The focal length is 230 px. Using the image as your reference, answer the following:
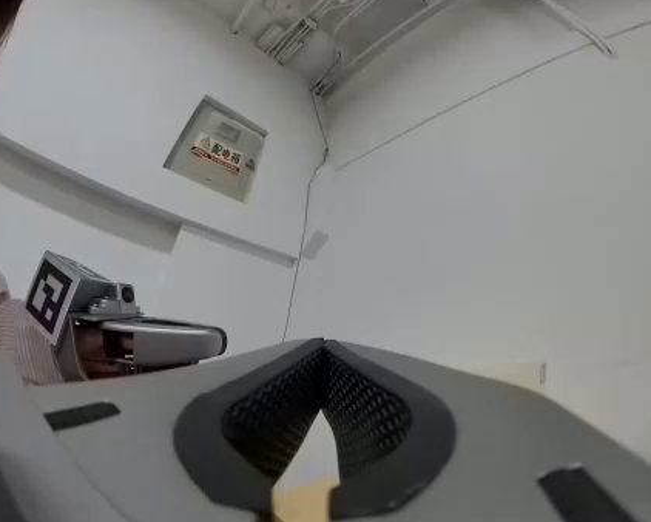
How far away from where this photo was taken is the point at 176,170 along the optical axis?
94.6 cm

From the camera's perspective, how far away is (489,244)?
712 mm

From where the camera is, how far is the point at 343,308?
1.126 m

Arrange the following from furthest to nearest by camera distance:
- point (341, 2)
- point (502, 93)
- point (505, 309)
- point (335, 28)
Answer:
point (335, 28)
point (341, 2)
point (502, 93)
point (505, 309)

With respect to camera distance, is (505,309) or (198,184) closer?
(505,309)

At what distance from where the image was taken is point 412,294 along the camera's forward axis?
891 millimetres

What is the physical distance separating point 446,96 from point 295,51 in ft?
4.201

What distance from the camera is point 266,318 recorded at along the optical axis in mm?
1178

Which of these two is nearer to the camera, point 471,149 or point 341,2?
point 471,149

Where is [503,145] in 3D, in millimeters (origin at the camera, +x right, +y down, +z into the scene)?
(709, -421, 711)

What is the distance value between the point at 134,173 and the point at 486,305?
57.14 inches

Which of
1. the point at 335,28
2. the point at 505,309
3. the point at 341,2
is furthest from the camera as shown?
the point at 335,28

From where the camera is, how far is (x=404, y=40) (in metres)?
1.202

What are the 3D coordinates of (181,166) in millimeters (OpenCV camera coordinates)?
(-709, -438, 963)

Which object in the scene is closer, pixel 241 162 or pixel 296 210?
pixel 241 162

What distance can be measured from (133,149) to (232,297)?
2.729ft

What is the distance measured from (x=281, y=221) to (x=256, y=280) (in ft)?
1.153

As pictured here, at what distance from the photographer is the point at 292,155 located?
1.412 m

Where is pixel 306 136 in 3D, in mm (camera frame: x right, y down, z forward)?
(-141, -892, 1524)

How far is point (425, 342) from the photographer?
810 millimetres

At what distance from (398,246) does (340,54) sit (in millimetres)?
1597

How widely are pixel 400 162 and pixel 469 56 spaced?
76.8 centimetres

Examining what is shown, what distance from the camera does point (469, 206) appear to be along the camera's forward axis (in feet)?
2.594
